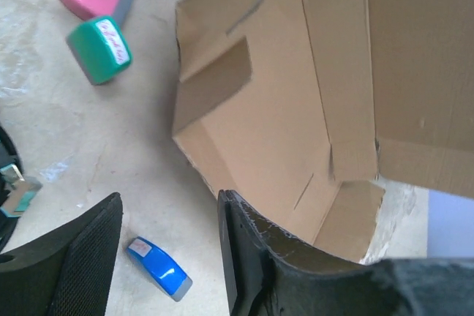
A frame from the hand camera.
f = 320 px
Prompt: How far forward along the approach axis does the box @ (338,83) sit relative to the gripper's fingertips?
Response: about 0.217 metres

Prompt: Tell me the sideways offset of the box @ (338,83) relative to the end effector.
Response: right 0.182 metres

